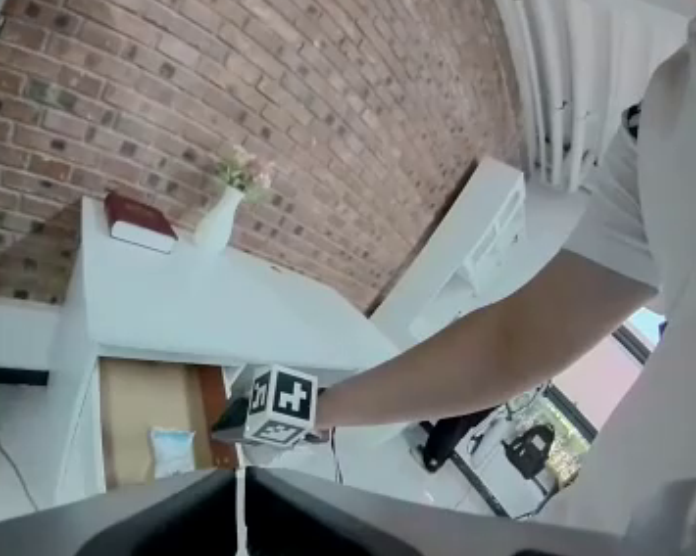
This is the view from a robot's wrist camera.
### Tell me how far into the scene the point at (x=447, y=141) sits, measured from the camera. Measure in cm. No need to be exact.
179 centimetres from the camera.

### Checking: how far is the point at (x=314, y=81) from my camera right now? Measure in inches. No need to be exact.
I'd say 40 inches.

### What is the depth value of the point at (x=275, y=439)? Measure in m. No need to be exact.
The depth is 0.34 metres.

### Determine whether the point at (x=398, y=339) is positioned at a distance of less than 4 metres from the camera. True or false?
true

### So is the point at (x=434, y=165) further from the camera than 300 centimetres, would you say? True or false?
false

